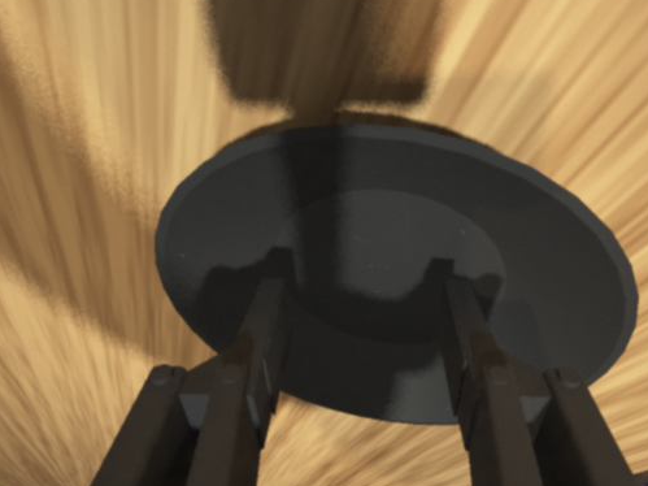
Input: Which lies at the greater depth: the spot at pixel (418, 369) or the plate located at (390, 261)?
Output: spot at pixel (418, 369)
Input: For this photo, is the spot at pixel (47, 278) or the spot at pixel (113, 354) closer to the camera?
Output: spot at pixel (47, 278)
Input: From this vantage point, how far off is the spot at pixel (113, 125)? In cm, please. No need to be exact. Leave out the unit.
Output: 14
Input: How far back from the lens is the spot at pixel (372, 79)? In cm, please. No need to be exact. Leave out the unit.
Output: 11
